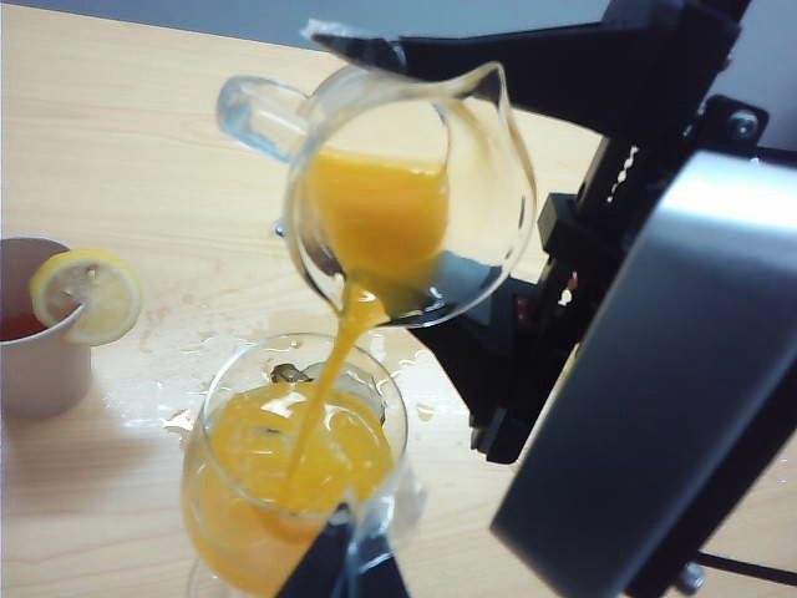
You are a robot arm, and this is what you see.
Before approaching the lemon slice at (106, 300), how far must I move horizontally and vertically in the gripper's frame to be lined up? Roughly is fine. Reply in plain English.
The alignment correction needed for the lemon slice at (106, 300) in the tool frame is 16 cm left and 7 cm down.
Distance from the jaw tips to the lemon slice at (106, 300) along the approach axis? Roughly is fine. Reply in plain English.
The axial distance from the jaws to the lemon slice at (106, 300) is 20 cm.
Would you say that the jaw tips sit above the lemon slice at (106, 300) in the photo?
No.
